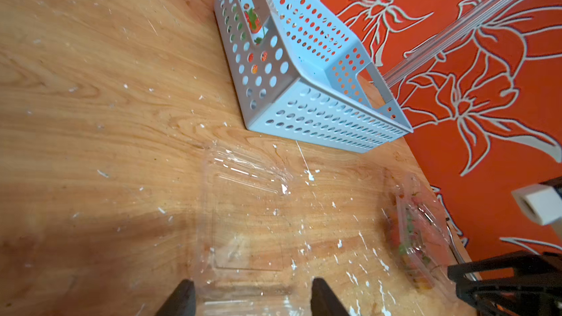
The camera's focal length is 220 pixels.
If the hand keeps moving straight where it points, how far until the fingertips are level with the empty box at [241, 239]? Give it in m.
0.065m
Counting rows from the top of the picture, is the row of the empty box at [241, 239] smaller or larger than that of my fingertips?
smaller
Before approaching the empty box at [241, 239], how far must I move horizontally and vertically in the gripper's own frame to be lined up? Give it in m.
0.009m to the left / 0.038m down
